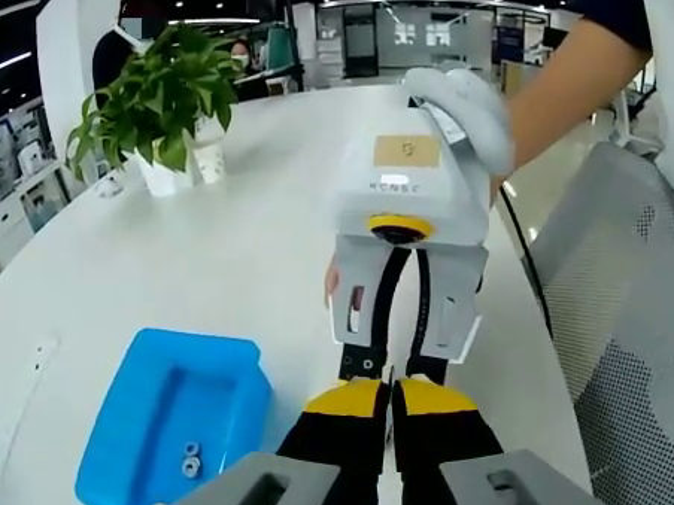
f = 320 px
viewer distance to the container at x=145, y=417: 20.7 cm
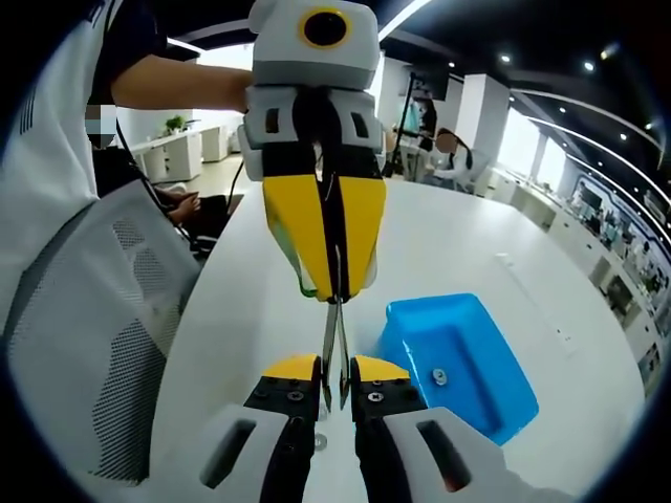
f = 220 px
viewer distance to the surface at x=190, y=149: 236.0 cm
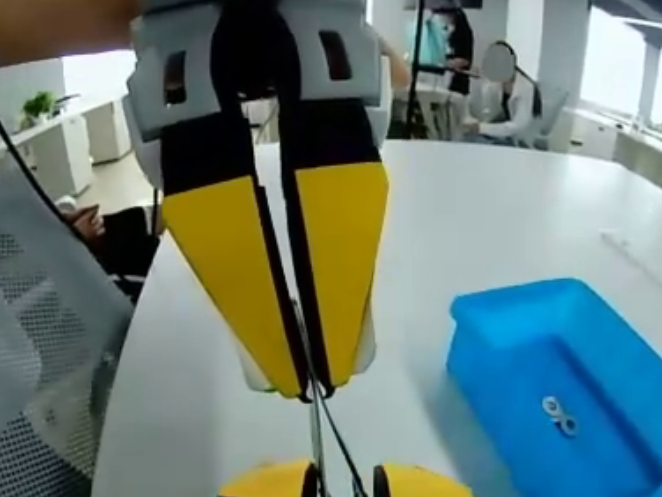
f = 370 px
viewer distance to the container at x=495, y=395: 17.7 cm
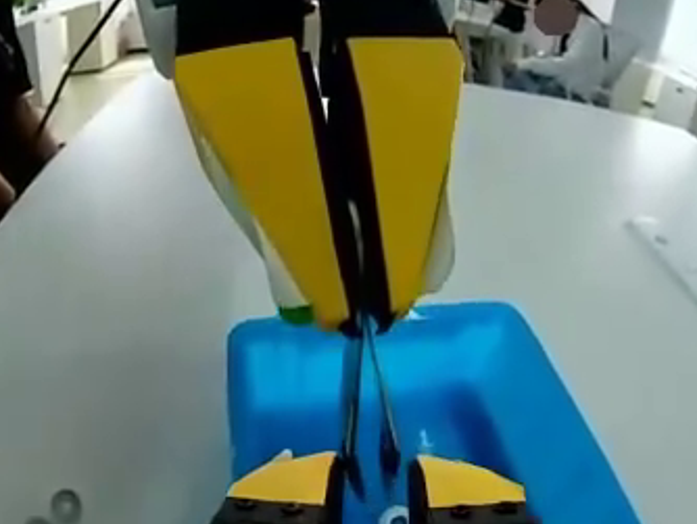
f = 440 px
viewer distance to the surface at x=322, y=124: 6.9 cm
